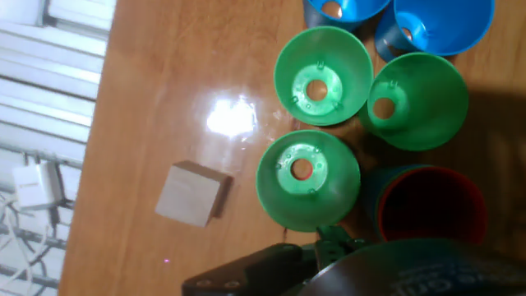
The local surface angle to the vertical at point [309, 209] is 9 deg.
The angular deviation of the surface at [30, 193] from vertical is 83 deg.
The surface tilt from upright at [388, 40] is 3 deg.
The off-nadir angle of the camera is 4 deg.
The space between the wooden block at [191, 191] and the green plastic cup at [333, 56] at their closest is 88 mm.
